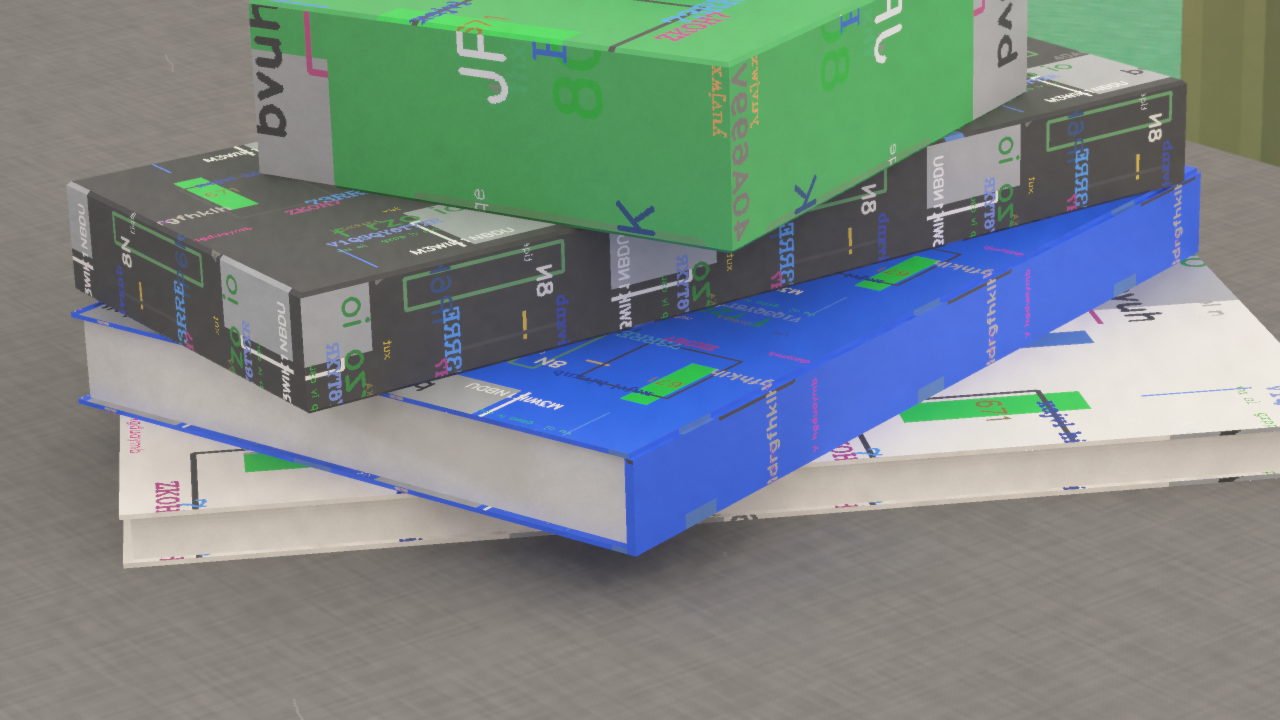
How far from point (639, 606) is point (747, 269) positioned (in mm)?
93

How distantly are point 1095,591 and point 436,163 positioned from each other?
6.10 inches

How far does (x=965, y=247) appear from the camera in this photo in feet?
2.369

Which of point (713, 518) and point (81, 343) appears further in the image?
point (81, 343)

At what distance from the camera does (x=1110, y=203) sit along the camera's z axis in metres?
0.748

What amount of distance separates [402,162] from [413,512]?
2.85 inches

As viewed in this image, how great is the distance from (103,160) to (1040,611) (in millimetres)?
373

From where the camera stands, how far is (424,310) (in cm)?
64.8

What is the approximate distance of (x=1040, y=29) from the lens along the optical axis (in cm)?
407.4

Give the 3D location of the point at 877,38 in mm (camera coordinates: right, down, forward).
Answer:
(47, -64, 681)

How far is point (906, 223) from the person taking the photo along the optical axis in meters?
0.714

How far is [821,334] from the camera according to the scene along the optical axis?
2.208 ft

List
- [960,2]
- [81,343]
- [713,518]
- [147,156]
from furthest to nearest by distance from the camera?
[147,156], [81,343], [960,2], [713,518]

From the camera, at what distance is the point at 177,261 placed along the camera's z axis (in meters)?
0.669

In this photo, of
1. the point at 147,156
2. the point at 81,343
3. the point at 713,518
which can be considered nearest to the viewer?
the point at 713,518

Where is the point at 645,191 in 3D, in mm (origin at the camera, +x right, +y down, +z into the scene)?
(1, -32, 651)

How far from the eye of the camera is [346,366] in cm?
64.0

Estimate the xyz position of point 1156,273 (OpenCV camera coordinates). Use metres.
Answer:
(0.115, -0.019, 0.763)

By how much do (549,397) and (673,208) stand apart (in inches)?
1.69

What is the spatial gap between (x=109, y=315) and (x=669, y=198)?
124 mm

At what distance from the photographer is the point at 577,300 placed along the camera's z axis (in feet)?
2.193

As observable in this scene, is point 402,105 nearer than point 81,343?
Yes

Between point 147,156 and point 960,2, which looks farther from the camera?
point 147,156
